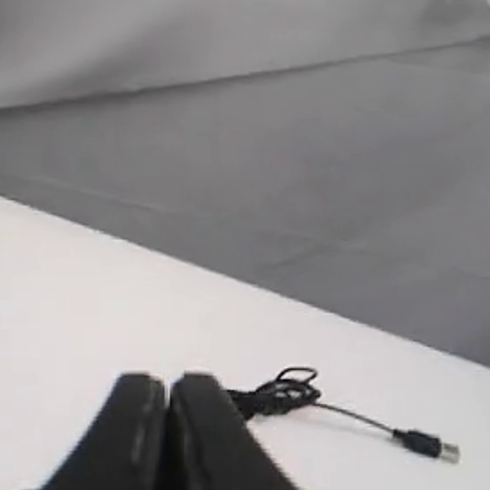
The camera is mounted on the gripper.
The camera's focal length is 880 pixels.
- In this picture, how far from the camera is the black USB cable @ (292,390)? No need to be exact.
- 56 cm
